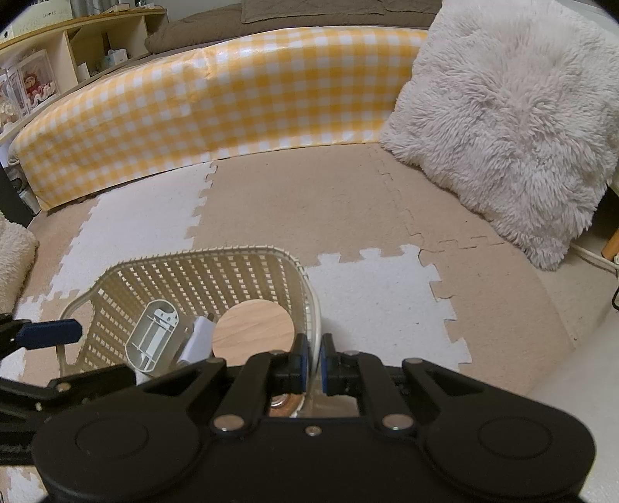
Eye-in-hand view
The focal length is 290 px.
Q: Camera distance of pixel <312, 130>? In metres, please.
A: 0.490
Q: Does the gap between the lens and pixel <319, 94> exceed 0.2 m?
A: yes
Q: Tell me how much more distant pixel <438, 80> is than pixel <214, 316>. In metres, please.
A: 0.071
Q: Which is further off, pixel <281, 254> or pixel <350, 252>?
A: pixel <350, 252>
Q: What distance is pixel <270, 98> from the camera at? In metres, please.
A: 0.418
Q: If you measured straight from pixel <214, 316> to pixel <438, 80> with a ruler, what would you get? In metres, please.
A: 0.405
